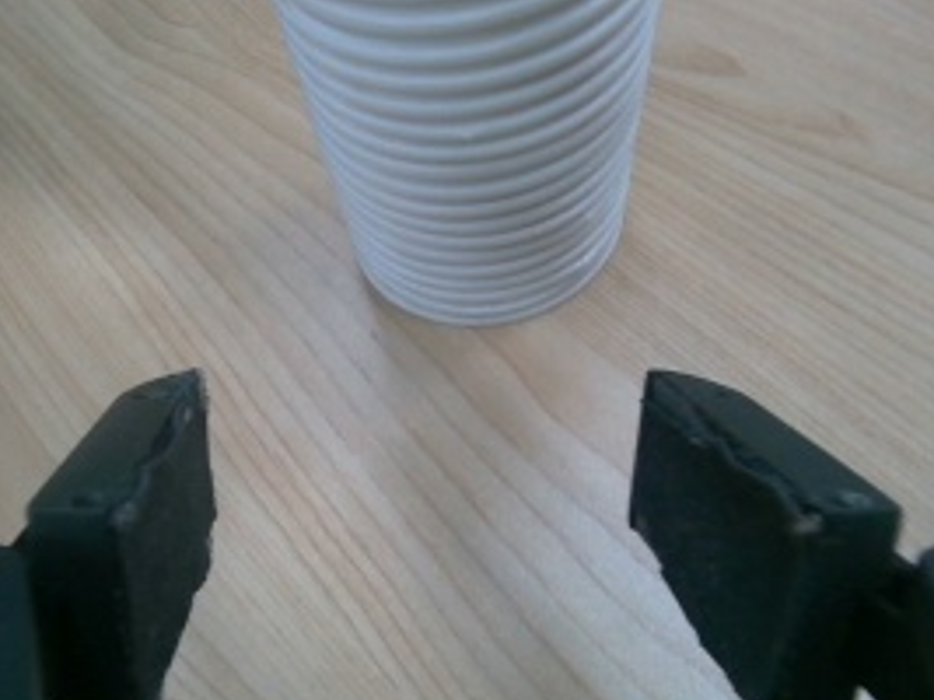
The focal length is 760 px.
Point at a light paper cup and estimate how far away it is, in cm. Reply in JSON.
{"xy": [470, 64], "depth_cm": 12.1}
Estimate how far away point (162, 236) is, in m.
0.227
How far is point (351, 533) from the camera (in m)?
0.174
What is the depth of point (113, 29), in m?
0.278
